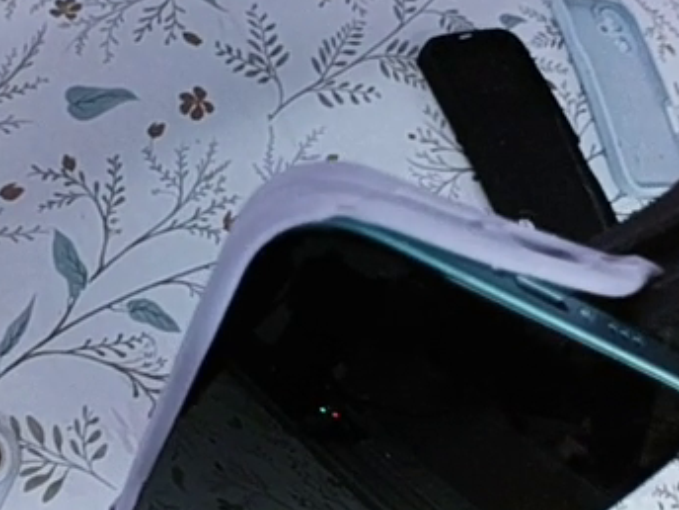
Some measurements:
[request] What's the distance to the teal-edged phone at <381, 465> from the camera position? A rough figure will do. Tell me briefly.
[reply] Looks like 4 inches.
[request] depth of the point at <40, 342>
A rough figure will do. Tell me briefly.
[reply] It's roughly 10 inches from the lens.
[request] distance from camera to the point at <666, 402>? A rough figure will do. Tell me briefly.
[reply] Around 3 inches.
